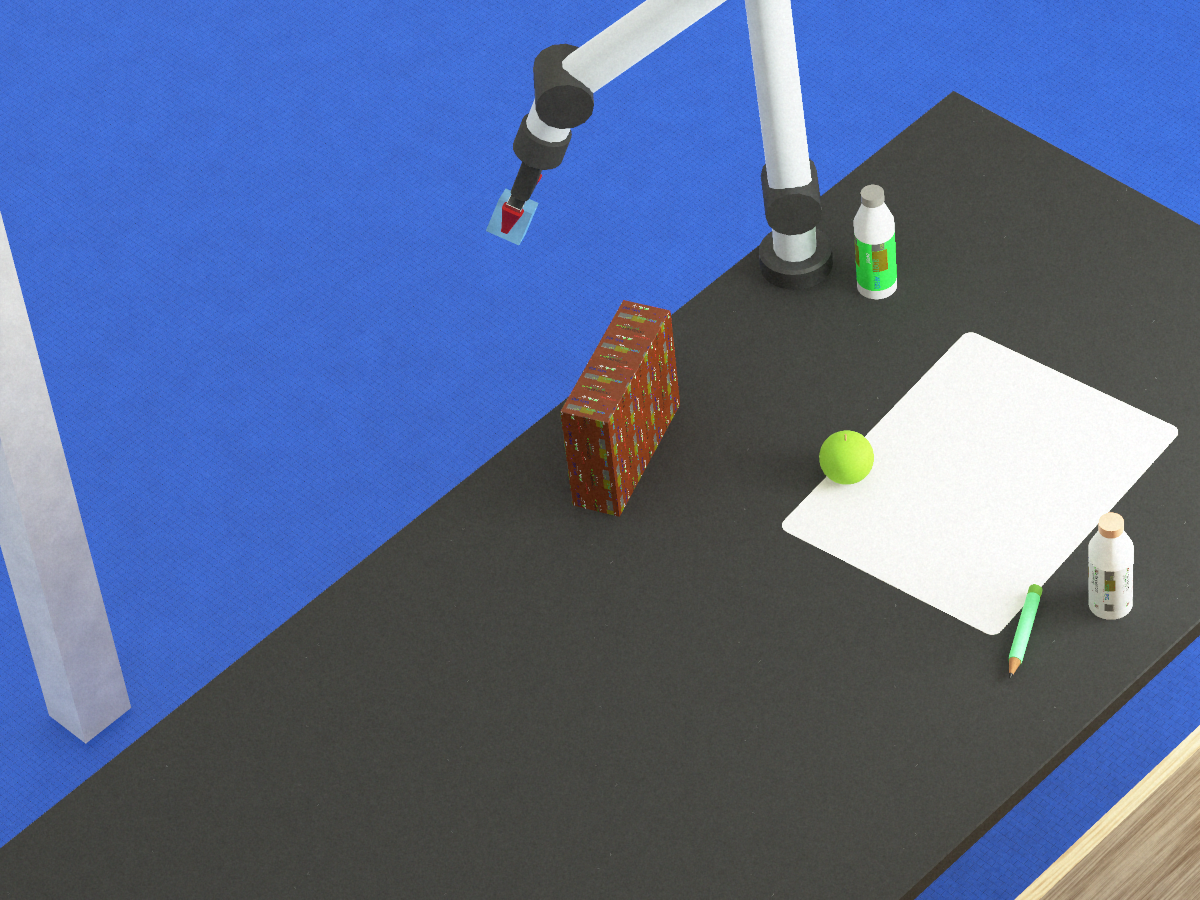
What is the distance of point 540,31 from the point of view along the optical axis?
280.88 inches

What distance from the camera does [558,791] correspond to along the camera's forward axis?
187.76 inches

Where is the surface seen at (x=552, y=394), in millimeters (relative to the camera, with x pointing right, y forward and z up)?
(-76, 6514, 89)

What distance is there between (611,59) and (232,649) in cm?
151.4

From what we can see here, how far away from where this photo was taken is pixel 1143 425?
16.709ft

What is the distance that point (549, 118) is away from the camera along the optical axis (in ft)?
16.692

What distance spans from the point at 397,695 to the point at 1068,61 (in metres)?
2.509

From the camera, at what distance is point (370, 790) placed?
479.5 cm

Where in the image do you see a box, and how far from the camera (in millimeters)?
(620,408), 4972 millimeters

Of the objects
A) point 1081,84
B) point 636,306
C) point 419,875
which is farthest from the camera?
point 1081,84

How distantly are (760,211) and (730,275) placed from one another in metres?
1.436

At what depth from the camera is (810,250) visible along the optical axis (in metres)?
5.298

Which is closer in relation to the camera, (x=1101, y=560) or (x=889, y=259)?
(x=1101, y=560)

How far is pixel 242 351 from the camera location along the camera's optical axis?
6.644 meters

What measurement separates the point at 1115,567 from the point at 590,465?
2.184 ft

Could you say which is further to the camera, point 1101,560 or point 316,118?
point 316,118

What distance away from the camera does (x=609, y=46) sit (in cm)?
503.5

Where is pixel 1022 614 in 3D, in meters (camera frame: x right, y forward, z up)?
(0.508, 4.876, -0.198)
